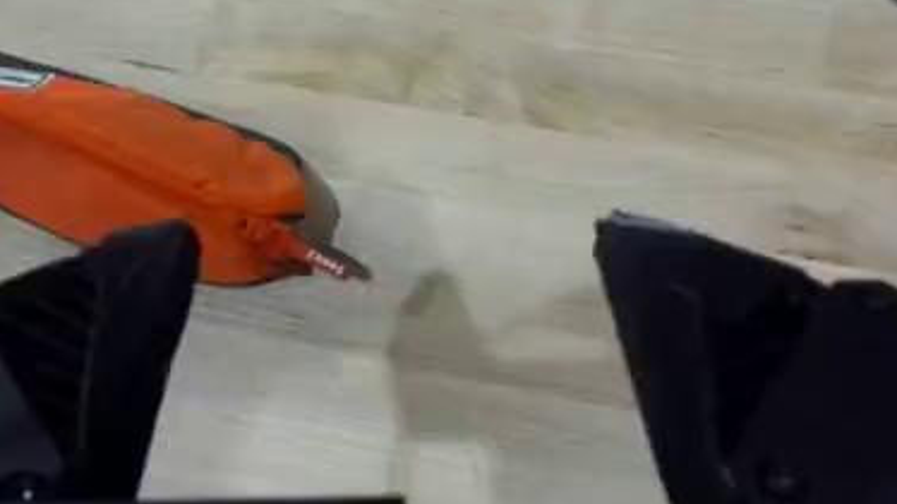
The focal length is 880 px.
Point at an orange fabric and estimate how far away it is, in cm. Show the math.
Position in the image: (85, 154)
Edge pixels: (67, 239), (112, 87)
Size in the image = √((112 - 67)² + (239 - 87)²) = 159 px
Real size ≈ 8.1 cm
Depth = focal length · real size / size in the image = 880 · 8.1 / 159 = 44.8 cm
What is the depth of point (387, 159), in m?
0.477
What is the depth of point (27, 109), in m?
0.412
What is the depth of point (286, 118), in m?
0.488
